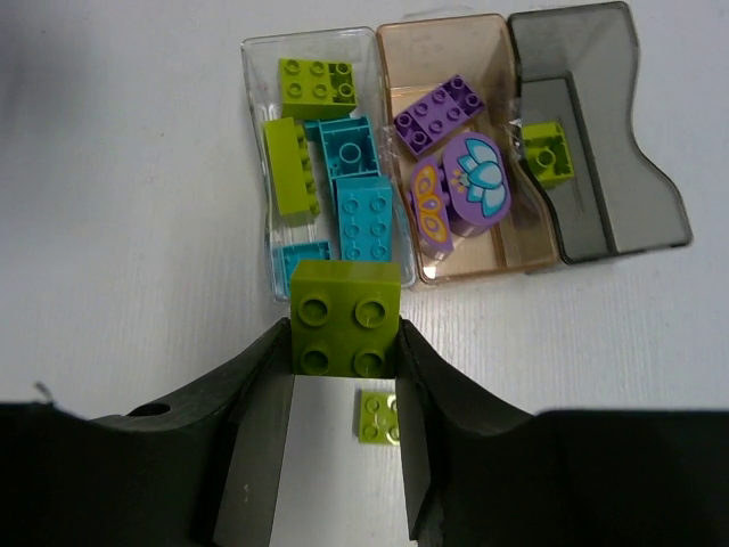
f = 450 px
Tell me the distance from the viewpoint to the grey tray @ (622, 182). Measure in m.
About 0.302 metres

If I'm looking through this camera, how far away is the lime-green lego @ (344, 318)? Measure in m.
About 0.125 metres

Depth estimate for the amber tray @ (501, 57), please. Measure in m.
About 0.281 metres

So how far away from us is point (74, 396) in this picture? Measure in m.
About 0.288 metres

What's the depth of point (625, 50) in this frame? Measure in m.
About 0.280 metres

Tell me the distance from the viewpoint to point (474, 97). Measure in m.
About 0.306 metres

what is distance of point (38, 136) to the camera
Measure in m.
About 0.312 metres

